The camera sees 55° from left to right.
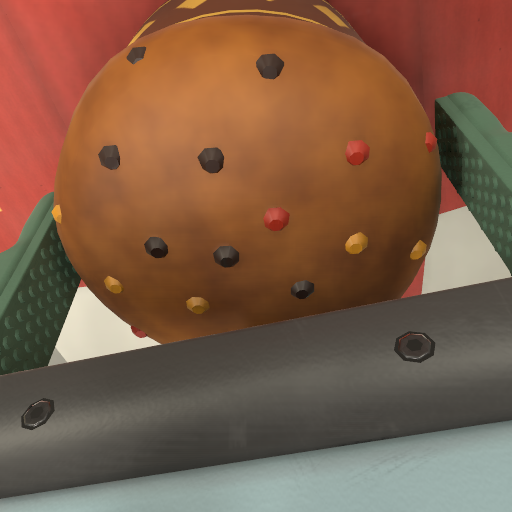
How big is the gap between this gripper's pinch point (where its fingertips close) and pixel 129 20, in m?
0.067

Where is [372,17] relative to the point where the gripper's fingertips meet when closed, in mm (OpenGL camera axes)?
(40, 54, -12)

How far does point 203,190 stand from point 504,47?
134 millimetres

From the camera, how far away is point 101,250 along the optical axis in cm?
11.4

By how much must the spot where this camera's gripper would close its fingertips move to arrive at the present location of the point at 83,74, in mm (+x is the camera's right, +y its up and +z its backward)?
(-59, 39, -22)

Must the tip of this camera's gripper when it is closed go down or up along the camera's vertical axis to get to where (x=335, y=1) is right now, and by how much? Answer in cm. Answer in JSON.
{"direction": "up", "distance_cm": 5.8}

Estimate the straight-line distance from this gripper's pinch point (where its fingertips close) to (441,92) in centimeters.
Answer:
8.3

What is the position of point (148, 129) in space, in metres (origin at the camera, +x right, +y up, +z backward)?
(-0.022, 0.025, -0.098)

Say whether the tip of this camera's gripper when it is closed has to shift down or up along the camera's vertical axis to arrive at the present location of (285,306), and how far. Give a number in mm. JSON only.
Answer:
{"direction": "down", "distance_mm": 38}

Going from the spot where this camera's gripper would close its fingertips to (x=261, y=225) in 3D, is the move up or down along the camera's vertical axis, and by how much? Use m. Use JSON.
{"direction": "down", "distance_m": 0.019}

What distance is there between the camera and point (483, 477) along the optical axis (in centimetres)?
4.5

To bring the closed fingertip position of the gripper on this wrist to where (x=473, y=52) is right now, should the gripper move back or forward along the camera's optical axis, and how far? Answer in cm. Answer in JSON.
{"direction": "forward", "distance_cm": 2.0}

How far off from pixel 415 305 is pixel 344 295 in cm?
5.5

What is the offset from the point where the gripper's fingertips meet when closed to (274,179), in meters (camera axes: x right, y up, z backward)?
(0.005, -0.010, 0.052)

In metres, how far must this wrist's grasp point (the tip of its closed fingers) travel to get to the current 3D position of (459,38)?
0.089

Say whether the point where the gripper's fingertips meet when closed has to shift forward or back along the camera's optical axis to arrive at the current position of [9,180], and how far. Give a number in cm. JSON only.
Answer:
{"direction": "forward", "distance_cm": 4.7}

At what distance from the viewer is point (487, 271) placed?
0.237 meters

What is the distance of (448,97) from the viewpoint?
135mm

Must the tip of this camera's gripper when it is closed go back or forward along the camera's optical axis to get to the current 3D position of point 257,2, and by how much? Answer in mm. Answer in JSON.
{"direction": "back", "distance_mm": 32}

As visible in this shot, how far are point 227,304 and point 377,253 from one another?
0.122 ft
